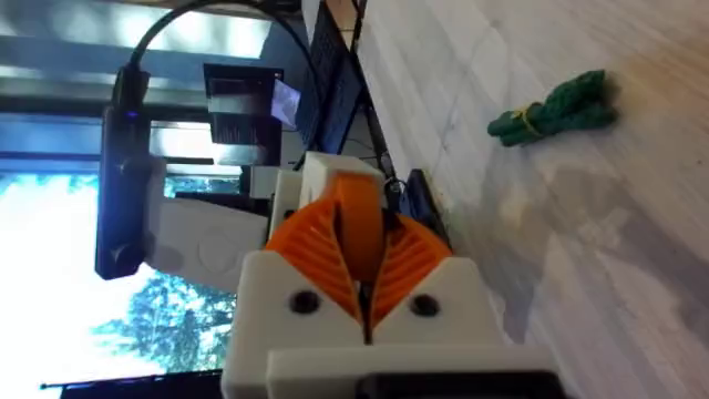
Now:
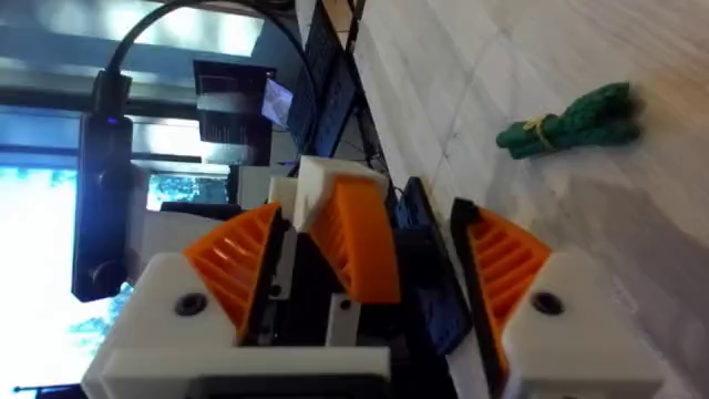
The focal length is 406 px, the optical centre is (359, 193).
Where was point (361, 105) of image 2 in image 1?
[367, 103]
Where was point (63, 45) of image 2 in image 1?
[78, 54]
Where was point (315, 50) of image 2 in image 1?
[320, 50]
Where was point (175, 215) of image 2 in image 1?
[187, 207]
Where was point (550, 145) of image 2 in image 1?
[536, 132]
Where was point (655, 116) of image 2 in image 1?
[629, 101]
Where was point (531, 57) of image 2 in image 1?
[519, 49]
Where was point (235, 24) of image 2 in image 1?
[243, 27]
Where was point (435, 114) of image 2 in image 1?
[434, 108]
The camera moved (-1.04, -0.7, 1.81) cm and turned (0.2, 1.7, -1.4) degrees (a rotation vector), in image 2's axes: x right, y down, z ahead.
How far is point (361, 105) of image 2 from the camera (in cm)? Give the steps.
Same point in image 1: (367, 103)
Lens distortion: small
Corrected for the turn = (367, 103) rotated by (-0.2, -1.7, 1.4) degrees = (357, 105)
Parallax in x = 357 - 361 = -4 px, too small to triangulate
Depth by eye ≈ 92.3 cm
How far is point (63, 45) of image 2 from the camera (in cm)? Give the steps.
Same point in image 1: (78, 54)
Lens distortion: small
Corrected for the turn = (78, 54) rotated by (-0.2, -1.7, 1.4) degrees = (64, 46)
Parallax in x = 64 - 63 = 1 px, too small to triangulate
Depth by eye ≈ 292.0 cm
